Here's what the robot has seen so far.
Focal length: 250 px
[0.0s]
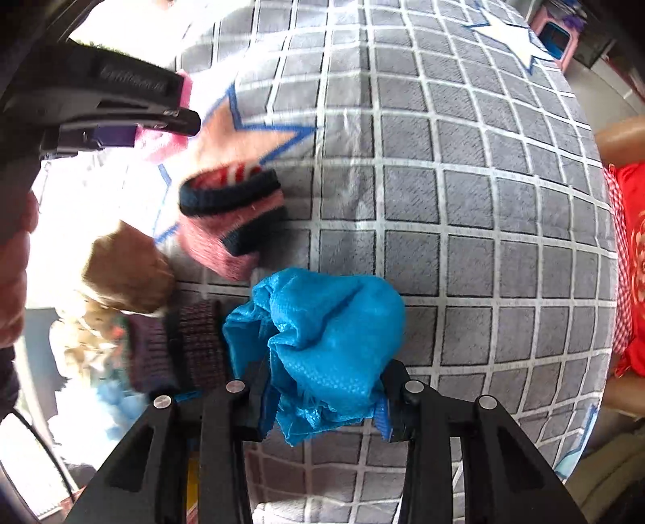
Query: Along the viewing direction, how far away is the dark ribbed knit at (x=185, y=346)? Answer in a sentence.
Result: The dark ribbed knit at (x=185, y=346) is at a depth of 11.7 centimetres.
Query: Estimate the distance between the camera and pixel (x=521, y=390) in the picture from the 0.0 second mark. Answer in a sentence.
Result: The estimated depth of pixel (x=521, y=390) in the picture from the 0.0 second mark from the camera is 12.2 centimetres.
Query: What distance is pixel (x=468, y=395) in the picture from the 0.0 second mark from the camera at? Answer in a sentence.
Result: Looking through the camera, pixel (x=468, y=395) in the picture from the 0.0 second mark is about 13.0 centimetres away.
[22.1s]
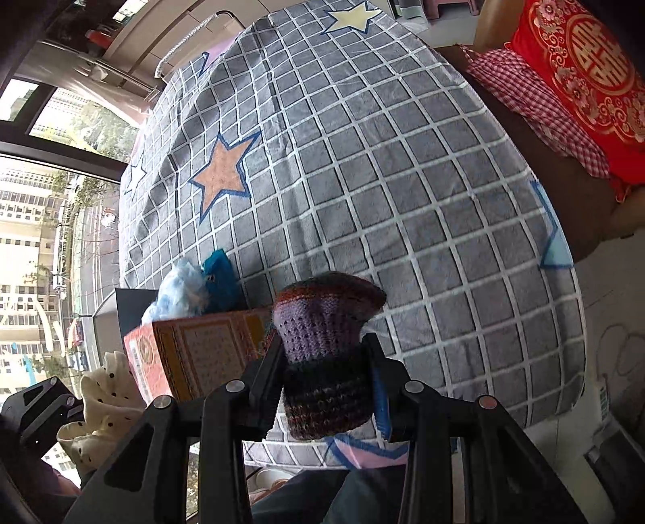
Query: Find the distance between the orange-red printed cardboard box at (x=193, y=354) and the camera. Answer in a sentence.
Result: Measured from the camera, the orange-red printed cardboard box at (x=193, y=354) is 16.7 centimetres away.
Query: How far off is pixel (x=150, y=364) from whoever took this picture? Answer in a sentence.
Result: Pixel (x=150, y=364) sits 14.5 centimetres from the camera.
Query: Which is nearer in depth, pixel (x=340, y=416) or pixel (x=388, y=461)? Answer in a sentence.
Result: In this photo, of pixel (x=340, y=416) and pixel (x=388, y=461), the one closer to the camera is pixel (x=340, y=416).
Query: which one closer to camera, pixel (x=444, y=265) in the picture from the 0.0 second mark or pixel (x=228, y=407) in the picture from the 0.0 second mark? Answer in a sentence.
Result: Of pixel (x=444, y=265) in the picture from the 0.0 second mark and pixel (x=228, y=407) in the picture from the 0.0 second mark, the shallower in depth is pixel (x=228, y=407) in the picture from the 0.0 second mark.
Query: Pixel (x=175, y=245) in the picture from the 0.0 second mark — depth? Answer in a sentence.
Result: The depth of pixel (x=175, y=245) in the picture from the 0.0 second mark is 16.5 centimetres.
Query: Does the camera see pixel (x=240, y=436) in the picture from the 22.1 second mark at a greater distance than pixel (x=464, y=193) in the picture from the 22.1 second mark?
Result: Nope.
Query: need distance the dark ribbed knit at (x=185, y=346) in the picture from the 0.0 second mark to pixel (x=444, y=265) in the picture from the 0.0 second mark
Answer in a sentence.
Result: From the dark ribbed knit at (x=185, y=346) in the picture from the 0.0 second mark to pixel (x=444, y=265) in the picture from the 0.0 second mark it is 15.4 centimetres.
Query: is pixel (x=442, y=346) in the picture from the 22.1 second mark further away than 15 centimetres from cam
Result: Yep.
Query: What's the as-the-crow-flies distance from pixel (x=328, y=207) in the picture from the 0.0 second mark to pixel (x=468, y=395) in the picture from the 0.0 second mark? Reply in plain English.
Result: Straight-line distance, pixel (x=328, y=207) in the picture from the 0.0 second mark to pixel (x=468, y=395) in the picture from the 0.0 second mark: 15.3 centimetres.
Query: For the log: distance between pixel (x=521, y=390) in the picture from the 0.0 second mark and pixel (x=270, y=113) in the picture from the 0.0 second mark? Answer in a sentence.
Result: Taking depth into account, pixel (x=521, y=390) in the picture from the 0.0 second mark and pixel (x=270, y=113) in the picture from the 0.0 second mark are 27.5 centimetres apart.
